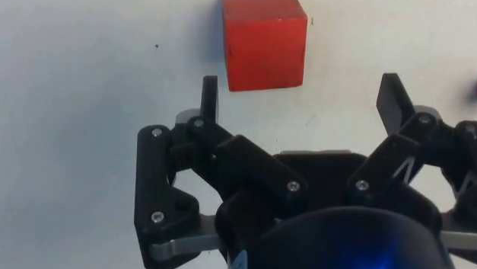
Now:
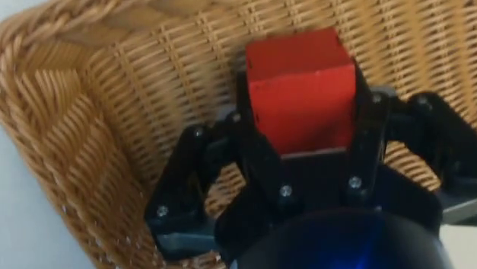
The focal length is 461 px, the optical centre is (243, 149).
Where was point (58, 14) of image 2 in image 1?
out of view
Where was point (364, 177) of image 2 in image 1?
moved
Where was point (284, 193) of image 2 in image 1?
moved
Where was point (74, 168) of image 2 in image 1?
out of view
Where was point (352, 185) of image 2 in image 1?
moved
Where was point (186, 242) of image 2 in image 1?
moved
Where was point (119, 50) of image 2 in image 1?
out of view
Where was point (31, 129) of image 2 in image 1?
out of view
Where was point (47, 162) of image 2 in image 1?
out of view
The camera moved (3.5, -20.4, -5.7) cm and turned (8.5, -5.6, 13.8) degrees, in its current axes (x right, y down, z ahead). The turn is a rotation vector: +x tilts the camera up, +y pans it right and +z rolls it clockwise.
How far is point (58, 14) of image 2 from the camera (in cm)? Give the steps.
Same point in image 1: out of view, so can't triangulate
Depth by eye ≈ 19.3 cm
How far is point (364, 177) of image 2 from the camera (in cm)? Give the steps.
Same point in image 1: it moved, so can't triangulate
Depth by eye ≈ 13.8 cm
